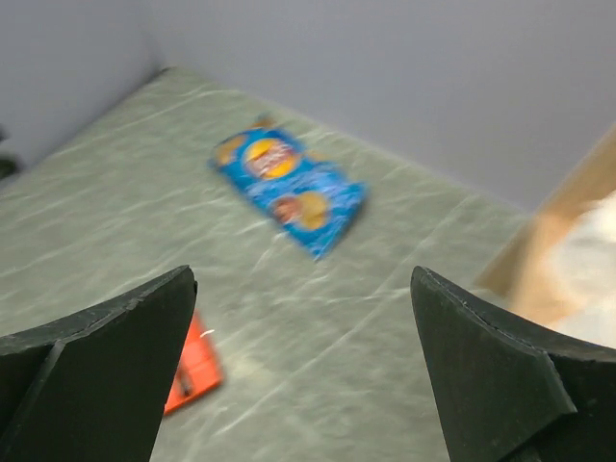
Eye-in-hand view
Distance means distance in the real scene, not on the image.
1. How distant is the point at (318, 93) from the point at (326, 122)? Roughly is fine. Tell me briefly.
Roughly 7 cm in a straight line.
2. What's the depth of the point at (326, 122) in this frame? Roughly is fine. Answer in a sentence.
Its depth is about 83 cm.
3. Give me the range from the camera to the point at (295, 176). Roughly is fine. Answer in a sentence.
It's 71 cm away.
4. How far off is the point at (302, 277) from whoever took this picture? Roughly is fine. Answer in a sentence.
Its depth is about 64 cm.
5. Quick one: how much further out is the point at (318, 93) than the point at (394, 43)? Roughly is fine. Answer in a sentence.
That's about 16 cm.
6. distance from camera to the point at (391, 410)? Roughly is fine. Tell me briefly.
Around 53 cm.
